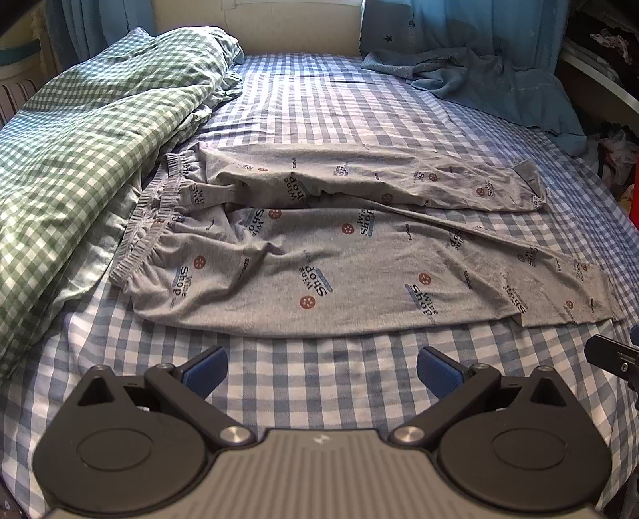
Prompt: Is the bed at (319, 104) farther from the camera than the gathered elastic waistband at (147, 236), or is it the other way around? Answer in a sentence.
Response: Of the bed at (319, 104) and the gathered elastic waistband at (147, 236), the more distant from the viewpoint is the bed.

Prompt: Estimate depth: the spot at (383, 199). A rough figure will do. Answer in a sentence.
Response: The estimated depth of the spot at (383, 199) from the camera is 41 centimetres.

Prompt: Check whether the distance from the camera to the spot at (494, 223) exceeds 81 centimetres. Yes or no?
Response: No.

Prompt: What is the distance between the camera and the spot at (139, 387)? A rough figure will do. Answer in a sentence.
Response: From where the picture was taken, the spot at (139, 387) is about 8 centimetres away.

Prompt: Which sits closer to the camera, the spot at (465, 244) or the spot at (212, 332), in this frame? Answer in a sentence.
Response: Of the spot at (465, 244) and the spot at (212, 332), nearest the camera position is the spot at (212, 332).

Prompt: I'd like the distance from the camera to the spot at (308, 189). A rough figure will do. Answer in a sentence.
Response: Measured from the camera, the spot at (308, 189) is 38 centimetres away.

Prompt: Find out if the spot at (215, 213) is farther than 20 centimetres from the camera
Yes or no?
Response: Yes.

Prompt: how far is it the bed at (319, 104) to the spot at (212, 332)
A rough figure will do. Answer in a sentence.
Response: Measured in 3D, the distance from the bed at (319, 104) to the spot at (212, 332) is 58 centimetres.

